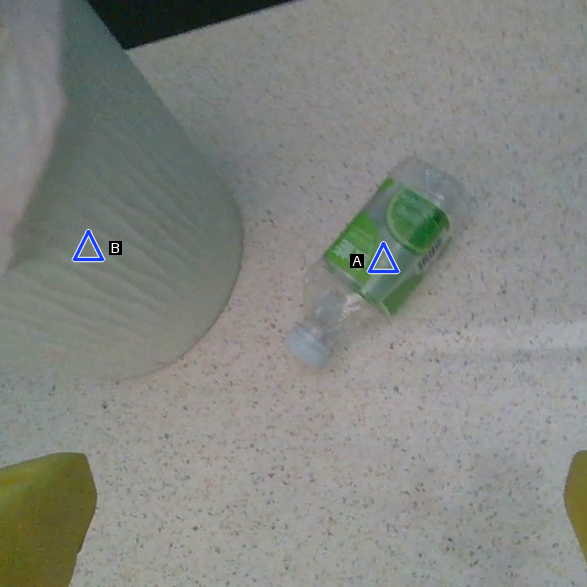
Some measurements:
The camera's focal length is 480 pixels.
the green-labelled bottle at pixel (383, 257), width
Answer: I'd estimate 6.3 cm.
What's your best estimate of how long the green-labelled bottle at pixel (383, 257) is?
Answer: My estimate is 15.9 cm.
